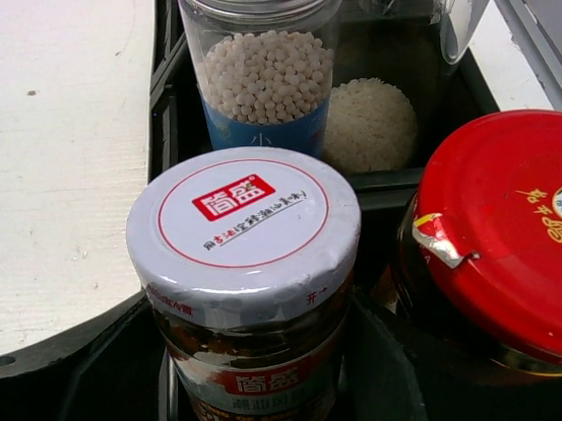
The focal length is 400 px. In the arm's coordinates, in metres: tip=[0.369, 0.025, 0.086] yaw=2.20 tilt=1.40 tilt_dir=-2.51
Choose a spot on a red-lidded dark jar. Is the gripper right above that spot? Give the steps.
Red-lidded dark jar: at (492, 268)
Spot straight below the gripper: (255, 293)
Error right in the image ≈ 0.054 m
Error up in the image ≈ -0.022 m (as if seen from straight overhead; perspective puts the point's pixel above the landing spot)
Image right, in the arm's axes = (cos(yaw), sin(yaw)) = (cos(2.20), sin(2.20)) = (-0.589, 0.808)
Image up, in the arm's axes = (-sin(yaw), cos(yaw)) = (-0.808, -0.589)
Move = error right × image right + error up × image up = 0.054 × (-0.589, 0.808) + (-0.022) × (-0.808, -0.589) = (-0.014, 0.057) m
Target = tip + move = (0.369, 0.025) + (-0.014, 0.057) = (0.355, 0.082) m
Distance to move = √((-0.014)² + 0.057²) = 0.059 m
Lined up (within 0.02 m)? 0.059 ≥ 0.02, so no
